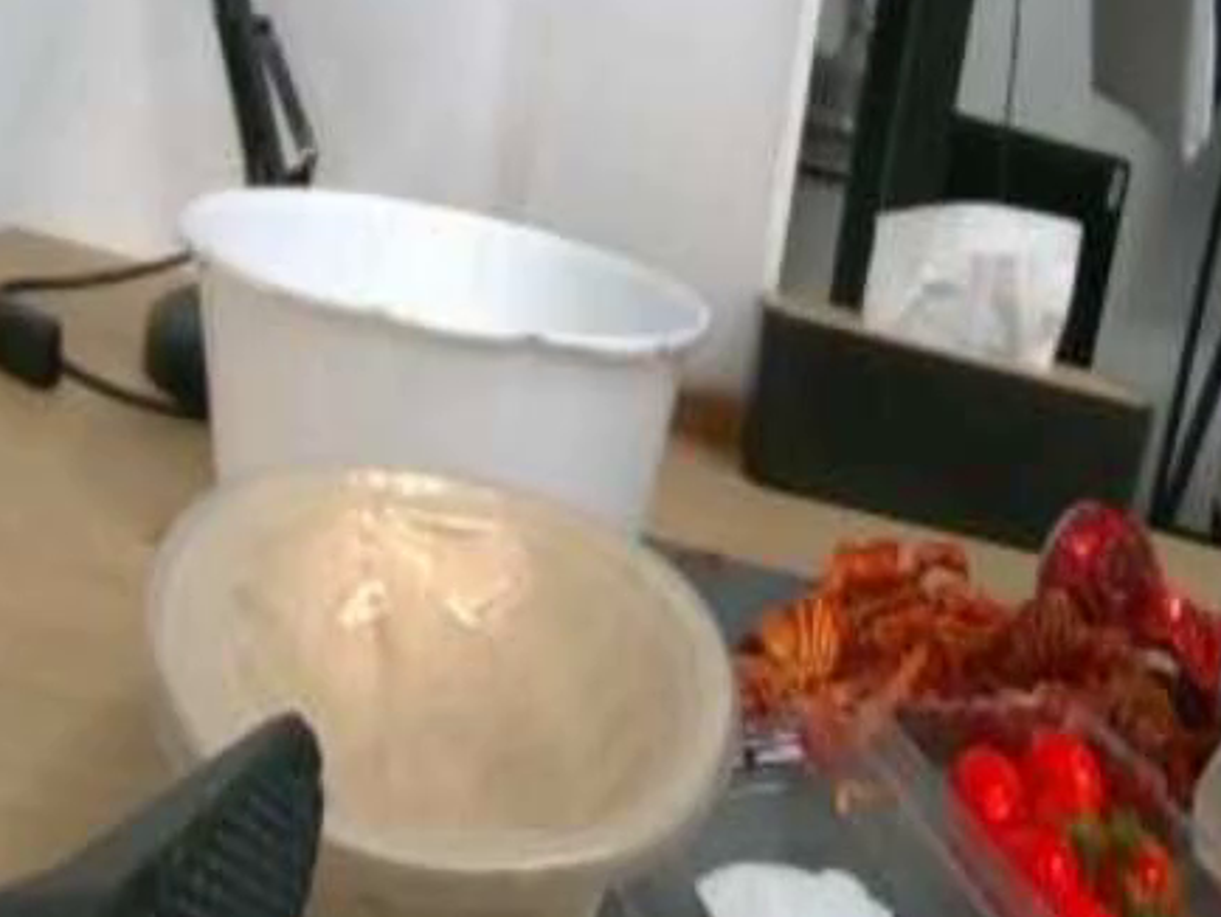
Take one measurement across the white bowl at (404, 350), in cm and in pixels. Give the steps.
Actual size ~ 18.1 cm
Edges: (202, 325), (674, 385)
Size in the image = sqrt((674 - 202)**2 + (385 - 325)**2) = 476 px
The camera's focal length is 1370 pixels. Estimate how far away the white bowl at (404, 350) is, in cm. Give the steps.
Distance = focal length * actual size / size in the image = 1370 * 18.1 / 476 = 52.1 cm
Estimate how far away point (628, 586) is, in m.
0.409
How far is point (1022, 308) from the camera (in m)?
0.797
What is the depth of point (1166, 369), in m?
2.847
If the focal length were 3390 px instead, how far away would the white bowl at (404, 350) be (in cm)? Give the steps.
Distance = focal length * actual size / size in the image = 3390 * 18.1 / 476 = 128.9 cm
